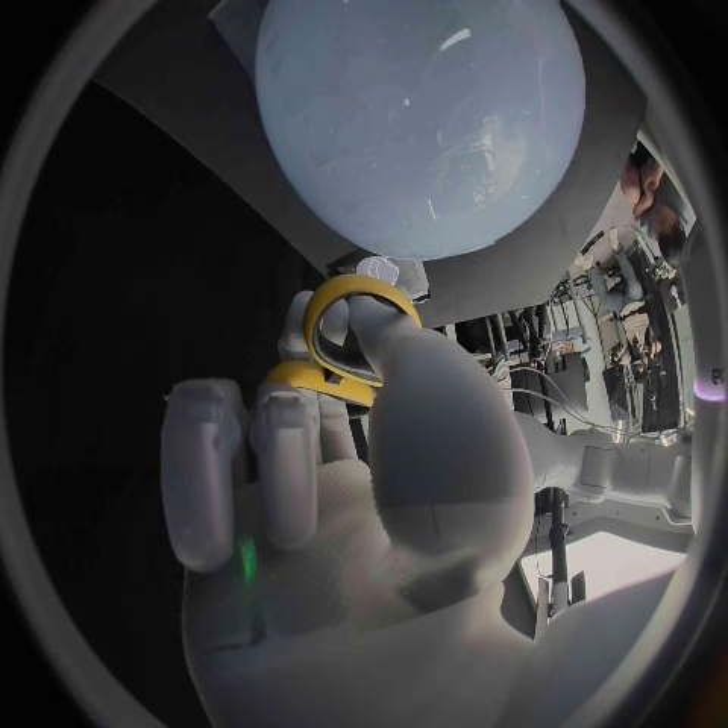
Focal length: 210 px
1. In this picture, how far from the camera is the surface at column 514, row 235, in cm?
28.7
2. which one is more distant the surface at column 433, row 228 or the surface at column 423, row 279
surface at column 423, row 279
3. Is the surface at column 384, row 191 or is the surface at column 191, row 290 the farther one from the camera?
surface at column 191, row 290
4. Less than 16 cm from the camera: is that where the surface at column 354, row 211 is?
Yes
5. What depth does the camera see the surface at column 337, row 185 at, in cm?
7.2
